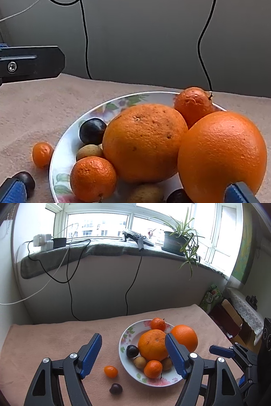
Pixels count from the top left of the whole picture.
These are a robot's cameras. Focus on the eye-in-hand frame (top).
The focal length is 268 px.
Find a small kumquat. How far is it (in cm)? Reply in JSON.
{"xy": [42, 154], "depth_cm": 25.5}
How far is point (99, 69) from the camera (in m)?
0.547
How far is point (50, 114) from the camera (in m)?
0.334
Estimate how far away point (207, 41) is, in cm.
42.8
